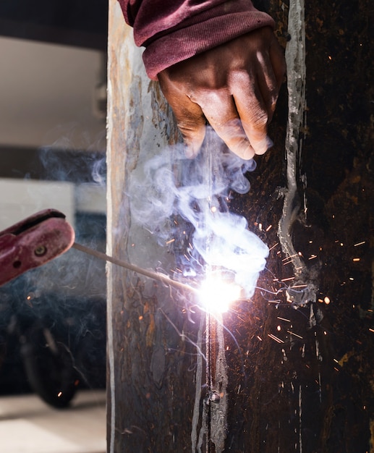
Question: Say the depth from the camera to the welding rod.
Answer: About 26.1 inches.

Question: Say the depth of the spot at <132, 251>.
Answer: About 33.0 inches.

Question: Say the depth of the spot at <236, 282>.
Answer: About 27.6 inches.

